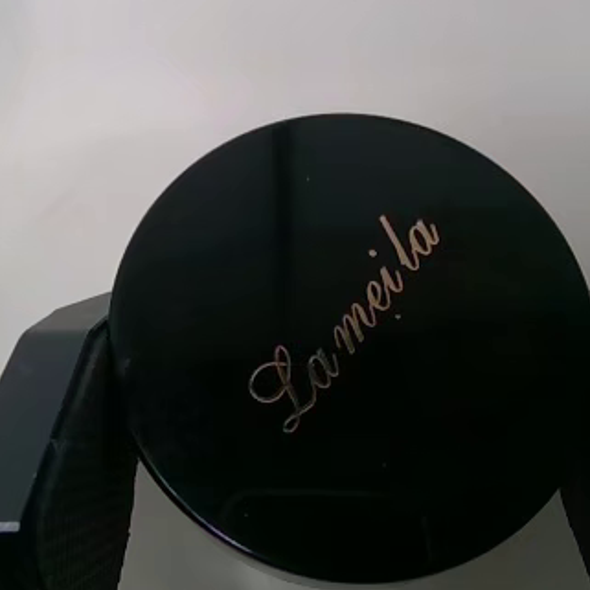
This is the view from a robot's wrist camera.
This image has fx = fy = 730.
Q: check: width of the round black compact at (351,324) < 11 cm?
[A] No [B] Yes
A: B
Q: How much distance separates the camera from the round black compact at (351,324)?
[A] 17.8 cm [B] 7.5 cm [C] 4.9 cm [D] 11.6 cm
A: B
